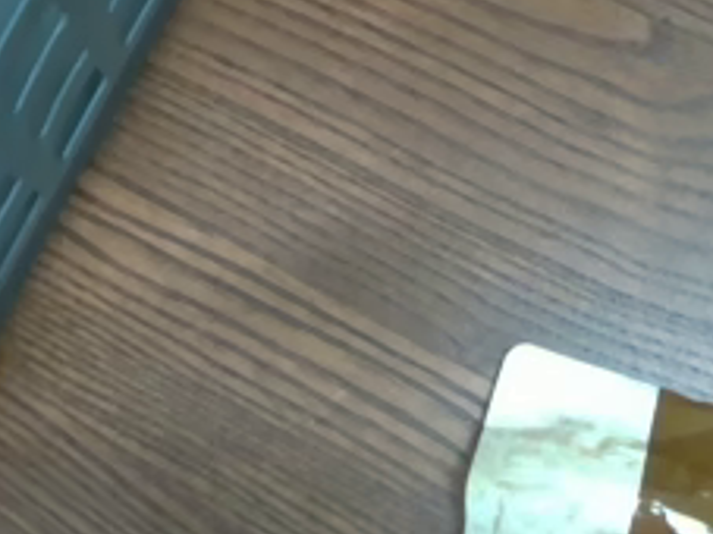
(1) how far is the surface at (243, 312) from the surface at (667, 328) in real life
Options: 4.9 in | 2.9 in
Solution: 4.9 in
(2) How distant is the surface at (683, 372) from the surface at (340, 384)?
Options: 2.6 in | 1.8 in | 5.7 in | 3.9 in
Solution: 3.9 in
(3) Let me know the depth of the surface at (29, 501).
Options: 57.4 in | 26.2 in | 12.0 in | 125.7 in
Solution: 12.0 in
(4) What's the camera's distance to the surface at (667, 328)?
Options: 7.8 in | 26.5 in | 11.8 in | 17.6 in
Solution: 11.8 in
(5) Estimate the camera's range to the surface at (340, 384).
Options: 6.3 in | 11.9 in
Solution: 11.9 in
(6) Estimate the true distance between the surface at (39, 284) and the surface at (29, 501).
Options: 3.9 in | 2.6 in
Solution: 2.6 in
(7) Need depth of the surface at (683, 372) from the camera.
Options: 44.0 in | 11.7 in | 22.7 in
Solution: 11.7 in
